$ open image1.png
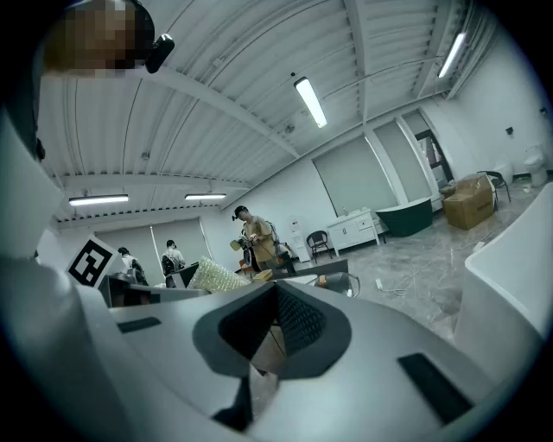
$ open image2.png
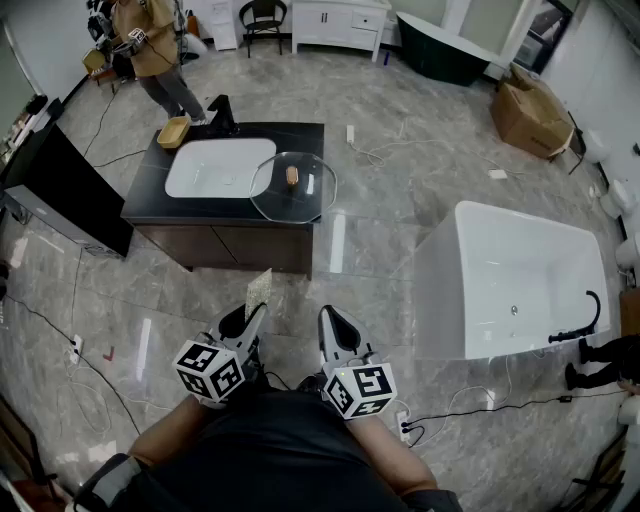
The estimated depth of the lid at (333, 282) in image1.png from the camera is 0.58 m.
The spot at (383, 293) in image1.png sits 1.08 m from the camera.
